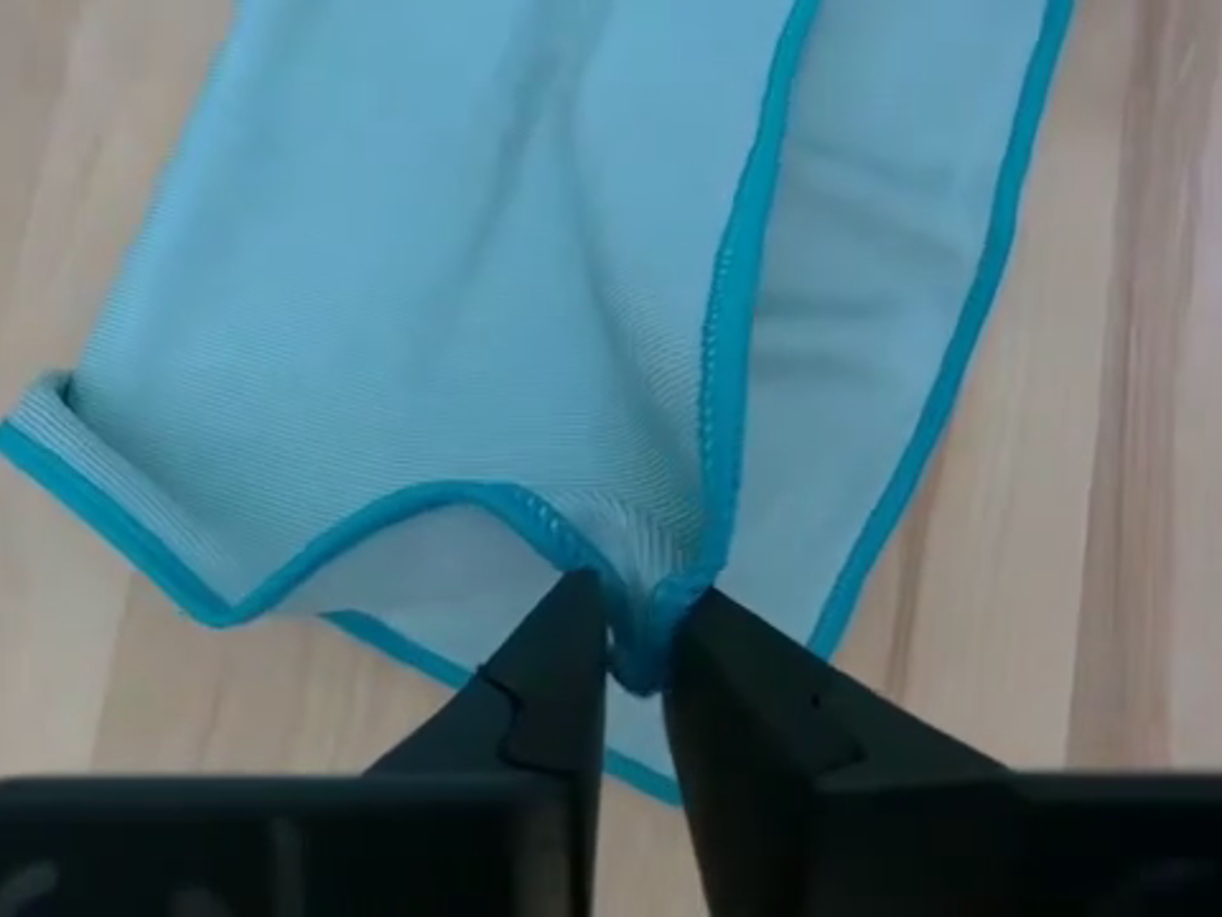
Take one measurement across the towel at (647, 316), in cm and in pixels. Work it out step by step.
True size ~ 20.8 cm
Opposite edges: (181, 137), (937, 427)
Size in pixels = sqrt((937 - 181)**2 + (427 - 137)**2) = 810 px
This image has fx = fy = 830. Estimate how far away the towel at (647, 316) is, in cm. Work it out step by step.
Distance = focal length * true size / size in pixels = 830 * 20.8 / 810 = 21.3 cm
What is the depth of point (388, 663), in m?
0.20
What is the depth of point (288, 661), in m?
0.20
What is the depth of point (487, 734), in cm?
6.3
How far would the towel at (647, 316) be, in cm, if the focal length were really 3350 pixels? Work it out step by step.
Distance = focal length * true size / size in pixels = 3350 * 20.8 / 810 = 86.0 cm
